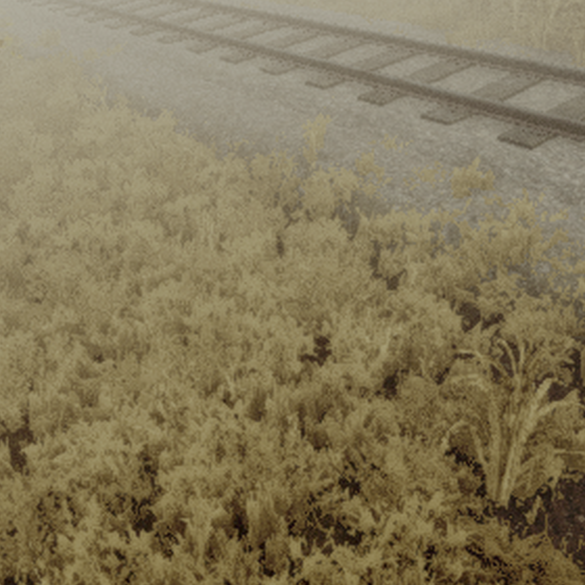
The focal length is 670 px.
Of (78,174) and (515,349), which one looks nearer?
(515,349)

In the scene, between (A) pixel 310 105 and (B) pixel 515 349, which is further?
(A) pixel 310 105

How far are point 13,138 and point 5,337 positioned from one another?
4.65 metres

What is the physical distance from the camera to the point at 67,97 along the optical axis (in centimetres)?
1042

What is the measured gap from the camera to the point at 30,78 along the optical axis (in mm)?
12243

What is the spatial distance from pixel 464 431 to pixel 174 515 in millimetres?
2140

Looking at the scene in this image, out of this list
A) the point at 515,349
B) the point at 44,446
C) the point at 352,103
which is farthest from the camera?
the point at 352,103

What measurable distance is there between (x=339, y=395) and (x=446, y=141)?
156 inches

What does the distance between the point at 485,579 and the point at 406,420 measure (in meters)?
1.18

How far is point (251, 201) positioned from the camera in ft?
25.9

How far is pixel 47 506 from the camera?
462 centimetres

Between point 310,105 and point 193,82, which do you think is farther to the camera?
point 193,82

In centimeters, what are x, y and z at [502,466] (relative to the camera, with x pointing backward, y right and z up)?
(-490, 130, -108)

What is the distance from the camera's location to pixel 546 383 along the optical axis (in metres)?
4.40

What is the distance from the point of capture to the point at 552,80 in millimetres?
9295

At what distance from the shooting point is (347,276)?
6.52m

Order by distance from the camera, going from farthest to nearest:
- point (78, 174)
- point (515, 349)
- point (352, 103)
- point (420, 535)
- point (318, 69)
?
point (318, 69), point (352, 103), point (78, 174), point (515, 349), point (420, 535)

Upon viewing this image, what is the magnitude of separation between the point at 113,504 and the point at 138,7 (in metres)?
13.1

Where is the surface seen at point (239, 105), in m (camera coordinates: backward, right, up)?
(-9.71, -0.81, 2.81)

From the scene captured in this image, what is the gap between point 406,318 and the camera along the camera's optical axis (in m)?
6.50

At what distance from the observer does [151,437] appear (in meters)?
5.10

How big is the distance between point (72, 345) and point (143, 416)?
4.66ft

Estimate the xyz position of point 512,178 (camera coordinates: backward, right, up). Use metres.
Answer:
(-7.51, 2.26, 1.27)
